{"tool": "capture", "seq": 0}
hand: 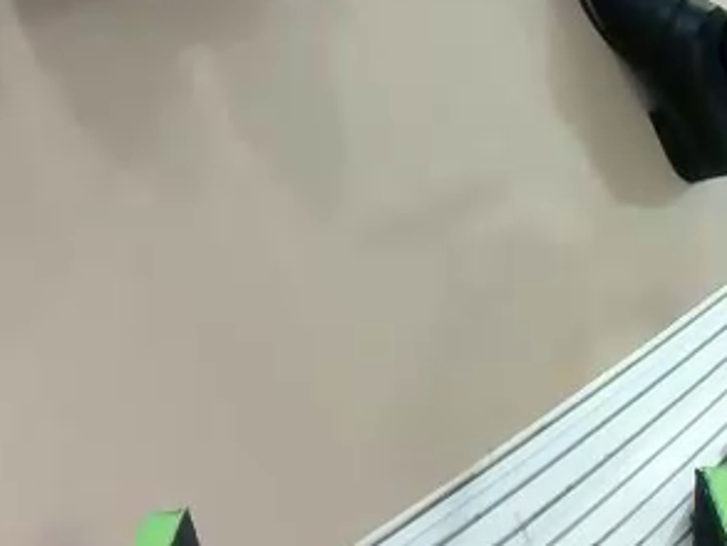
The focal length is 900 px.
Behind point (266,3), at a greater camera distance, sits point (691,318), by 0.370 meters.
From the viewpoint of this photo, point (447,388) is 0.551 meters away.
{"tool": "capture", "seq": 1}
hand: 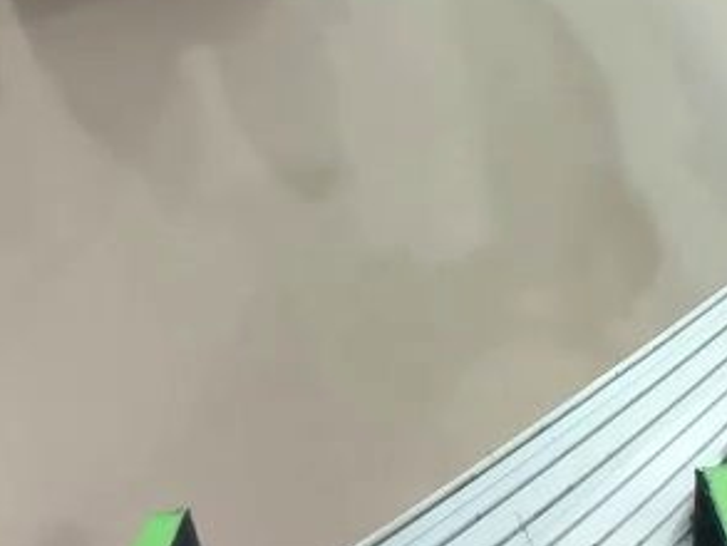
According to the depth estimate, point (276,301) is 0.501 meters from the camera.
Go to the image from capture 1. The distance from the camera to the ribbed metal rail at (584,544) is 0.761 meters.
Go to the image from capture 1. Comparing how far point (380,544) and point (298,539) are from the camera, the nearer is point (298,539).
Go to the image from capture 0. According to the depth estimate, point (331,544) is 0.483 meters from the camera.
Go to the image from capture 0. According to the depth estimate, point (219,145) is 0.506 meters from the camera.
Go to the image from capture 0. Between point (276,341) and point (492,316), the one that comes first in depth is point (276,341).
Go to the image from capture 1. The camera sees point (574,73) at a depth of 0.690 meters.
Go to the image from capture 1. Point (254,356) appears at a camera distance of 0.486 meters.
